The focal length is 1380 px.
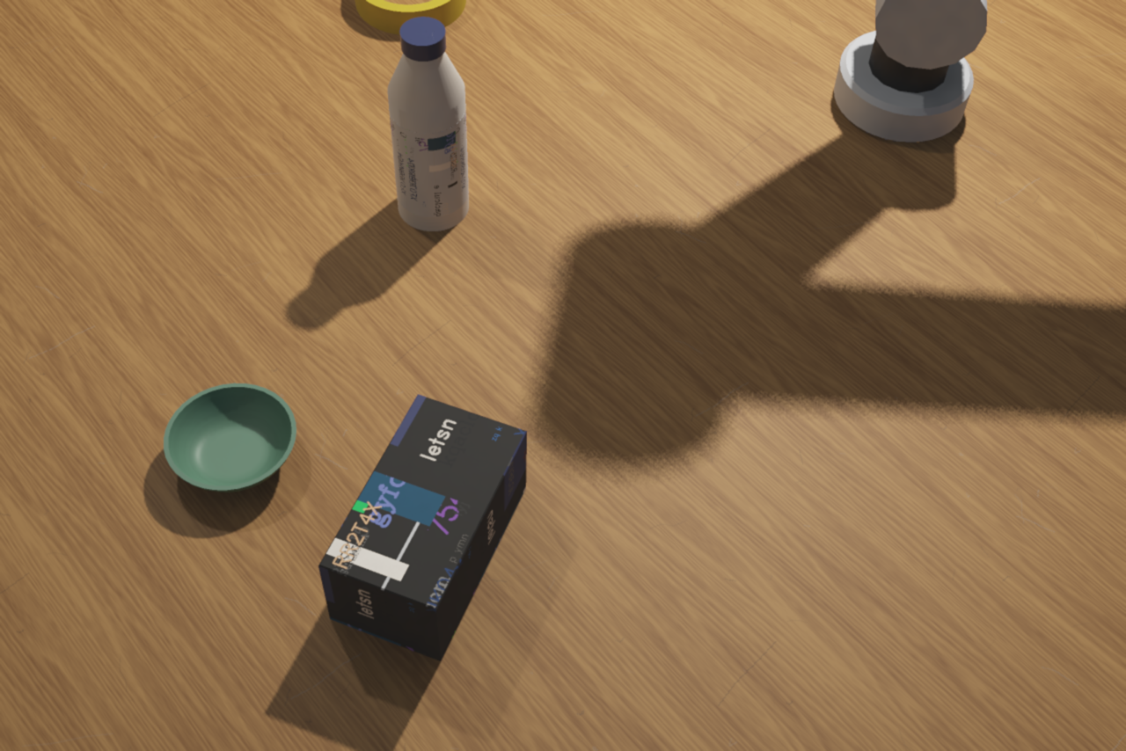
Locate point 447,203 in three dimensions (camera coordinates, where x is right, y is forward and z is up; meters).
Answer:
(-0.084, 1.000, 0.125)

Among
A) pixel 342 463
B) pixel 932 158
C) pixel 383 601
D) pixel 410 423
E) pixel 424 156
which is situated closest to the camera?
pixel 383 601

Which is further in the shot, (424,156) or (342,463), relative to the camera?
(424,156)

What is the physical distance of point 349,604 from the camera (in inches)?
31.27

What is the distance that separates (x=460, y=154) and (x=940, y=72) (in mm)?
385

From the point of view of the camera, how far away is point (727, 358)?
95.3 cm

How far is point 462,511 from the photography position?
31.30 inches

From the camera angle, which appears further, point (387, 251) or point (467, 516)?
point (387, 251)

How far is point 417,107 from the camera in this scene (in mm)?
927

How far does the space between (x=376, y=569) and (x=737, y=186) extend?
17.72 inches

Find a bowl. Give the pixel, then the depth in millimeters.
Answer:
(230, 437), 895 millimeters

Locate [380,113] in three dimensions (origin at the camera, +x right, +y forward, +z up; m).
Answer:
(-0.145, 1.095, 0.208)

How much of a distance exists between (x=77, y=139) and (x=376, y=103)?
0.232m

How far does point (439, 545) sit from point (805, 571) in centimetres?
23.2

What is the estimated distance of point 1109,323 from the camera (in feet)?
3.226

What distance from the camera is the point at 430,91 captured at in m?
0.922

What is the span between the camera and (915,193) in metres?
1.058

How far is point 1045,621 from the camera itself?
2.740 ft
